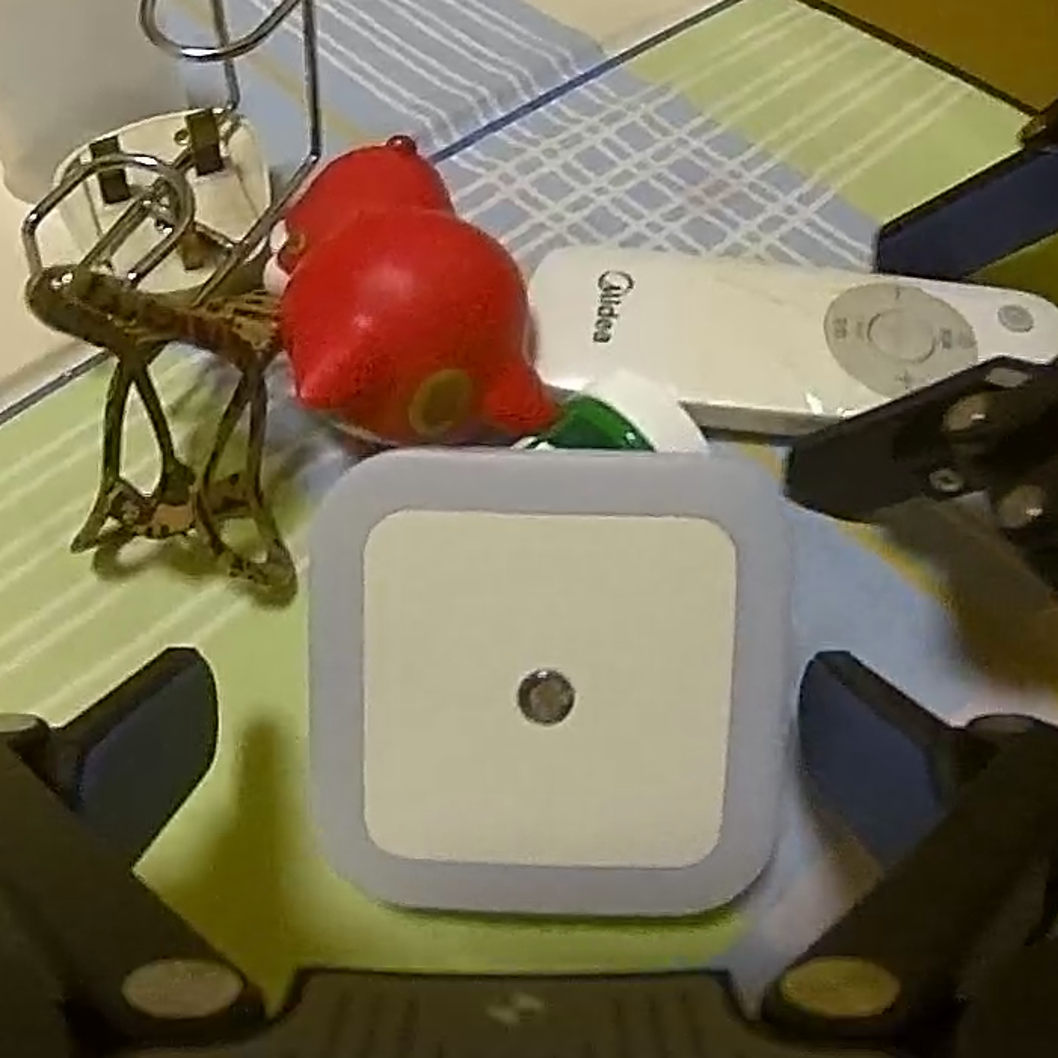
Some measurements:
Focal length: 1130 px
Q: how wide the white square box at (547,648) is?
A: 0.064 m
